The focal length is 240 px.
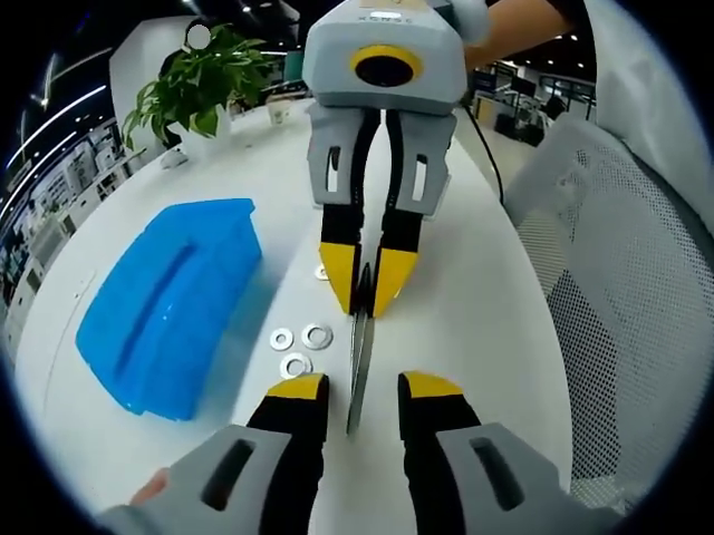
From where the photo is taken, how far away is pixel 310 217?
234 mm

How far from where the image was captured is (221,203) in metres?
0.166

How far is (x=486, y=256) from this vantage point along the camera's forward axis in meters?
0.189

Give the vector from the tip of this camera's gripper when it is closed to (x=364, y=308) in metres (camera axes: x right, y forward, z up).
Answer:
(-0.001, 0.039, 0.032)

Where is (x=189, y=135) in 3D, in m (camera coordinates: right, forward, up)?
(-0.426, 0.396, 0.331)

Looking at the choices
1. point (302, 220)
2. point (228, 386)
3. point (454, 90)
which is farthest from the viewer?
point (302, 220)

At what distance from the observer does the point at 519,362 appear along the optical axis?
12.0 cm

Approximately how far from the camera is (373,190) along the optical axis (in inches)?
10.66

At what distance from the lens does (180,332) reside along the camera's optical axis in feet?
0.320

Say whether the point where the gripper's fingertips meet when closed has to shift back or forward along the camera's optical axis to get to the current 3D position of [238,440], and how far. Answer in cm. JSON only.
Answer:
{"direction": "back", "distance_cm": 6.7}

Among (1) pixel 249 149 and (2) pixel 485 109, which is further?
(2) pixel 485 109

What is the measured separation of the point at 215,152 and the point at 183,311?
0.581 metres

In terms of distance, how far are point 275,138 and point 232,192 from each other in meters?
0.286

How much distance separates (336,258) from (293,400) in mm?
80

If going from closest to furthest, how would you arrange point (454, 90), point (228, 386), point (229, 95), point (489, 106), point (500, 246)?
point (454, 90) < point (228, 386) < point (500, 246) < point (229, 95) < point (489, 106)

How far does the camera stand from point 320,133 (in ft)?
0.383

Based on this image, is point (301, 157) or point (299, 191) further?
point (301, 157)

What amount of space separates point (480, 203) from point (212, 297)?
0.289 meters

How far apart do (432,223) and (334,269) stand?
131 millimetres

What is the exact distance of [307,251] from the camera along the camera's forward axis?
198 mm

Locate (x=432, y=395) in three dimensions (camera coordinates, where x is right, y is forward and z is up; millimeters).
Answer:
(29, 84, -52)

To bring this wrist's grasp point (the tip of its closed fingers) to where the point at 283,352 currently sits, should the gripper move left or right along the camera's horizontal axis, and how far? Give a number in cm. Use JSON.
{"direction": "left", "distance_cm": 5.1}

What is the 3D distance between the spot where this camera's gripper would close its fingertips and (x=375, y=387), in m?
0.010

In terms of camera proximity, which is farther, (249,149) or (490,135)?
(490,135)

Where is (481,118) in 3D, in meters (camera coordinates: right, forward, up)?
(2.440, 3.586, 3.039)

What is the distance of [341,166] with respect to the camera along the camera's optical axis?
0.399ft
